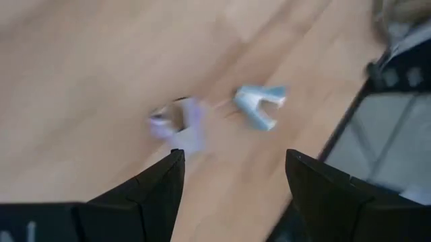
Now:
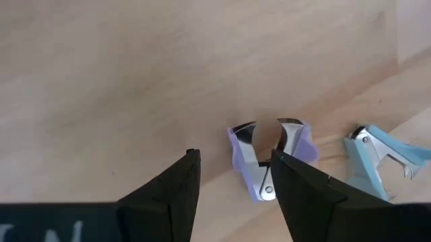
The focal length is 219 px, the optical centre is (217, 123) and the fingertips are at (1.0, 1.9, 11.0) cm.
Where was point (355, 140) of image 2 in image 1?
[235, 98]
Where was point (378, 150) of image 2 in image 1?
[252, 99]
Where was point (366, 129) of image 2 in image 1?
[240, 89]
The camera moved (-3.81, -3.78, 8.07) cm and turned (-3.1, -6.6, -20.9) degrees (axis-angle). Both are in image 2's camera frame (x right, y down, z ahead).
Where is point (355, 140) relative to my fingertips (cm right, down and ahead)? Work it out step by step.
Match in image 1: (235, 98)
Lens distortion: small
Without the rotation = (235, 98) rotated by (3.1, 6.6, 20.9) degrees = (271, 99)
Disparity in x = 271 − 355 = -84 px
Pixels from centre = 271 − 217 = 54 px
Depth = (focal length × move right − pixels from centre × move ahead) / disparity = (219 × (-3.81) − 54 × 8.07) / (-84) = (-834.39 − 435.78) / (-84) = -1270.17 / (-84) = 15.1 cm
Right of the camera = (x − centre x) × depth / focal length = (355 − 217) × 15.1 / 219 = 9.5 cm
Down from the camera = (y − centre y) × depth / focal length = (140 − 123) × 15.1 / 219 = 1.2 cm
From the fingertips = (right, down, depth) − fingertips = (9.5, 1.2, 15.1) − (1.0, 1.9, 11.0) = (8.5, -0.7, 4.1) cm
Would closing now pinch that exact spot? no
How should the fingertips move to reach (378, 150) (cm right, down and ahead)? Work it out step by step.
Match in image 1: (252, 99)
Lens distortion: small
Without the rotation = (252, 99) rotated by (3.1, 6.6, 20.9) degrees = (287, 106)
Disparity in x = 287 − 378 = -91 px
Pixels from centre = 287 − 217 = 70 px
Depth = (focal length × move right − pixels from centre × move ahead) / disparity = (219 × (-3.81) − 70 × 8.07) / (-91) = (-834.39 − 564.9) / (-91) = -1399.29 / (-91) = 15.4 cm
Right of the camera ≈ 11.5 cm
Down from the camera ≈ 2.0 cm
From the fingertips = (right, down, depth) − fingertips = (11.5, 2.0, 15.4) − (1.0, 1.9, 11.0) = (10.5, 0.1, 4.4) cm
Would closing now pinch that exact spot? no
